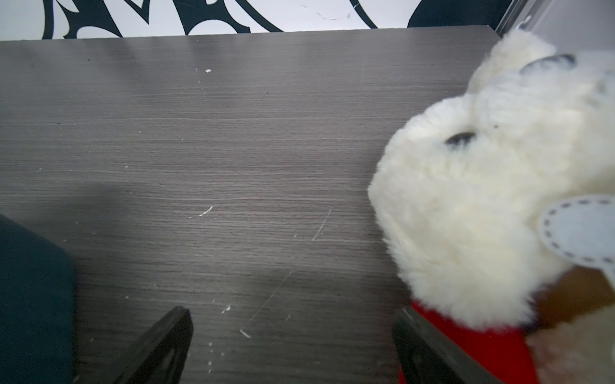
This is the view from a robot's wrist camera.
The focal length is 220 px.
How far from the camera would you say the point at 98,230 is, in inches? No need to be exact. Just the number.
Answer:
7
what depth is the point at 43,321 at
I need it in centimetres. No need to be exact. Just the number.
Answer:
12
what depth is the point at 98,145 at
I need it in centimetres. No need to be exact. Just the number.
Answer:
23
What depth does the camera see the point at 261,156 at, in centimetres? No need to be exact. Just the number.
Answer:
20
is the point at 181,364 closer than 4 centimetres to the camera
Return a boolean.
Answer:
false
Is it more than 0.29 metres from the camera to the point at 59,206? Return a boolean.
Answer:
false
